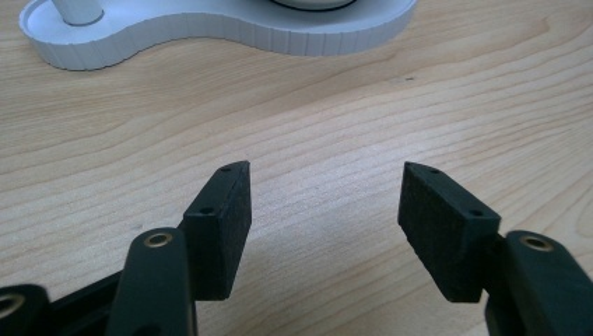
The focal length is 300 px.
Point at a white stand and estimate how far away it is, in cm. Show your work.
Position in the image: (86, 38)
Edge pixels: (25, 35), (396, 35)
Size in the image = 396 − 25 = 371 px
True size ≈ 20.6 cm
Distance = focal length × true size / size in the image = 300 × 20.6 / 371 = 16.7 cm
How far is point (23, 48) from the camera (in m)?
0.17
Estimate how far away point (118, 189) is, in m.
0.13
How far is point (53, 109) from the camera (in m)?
0.15
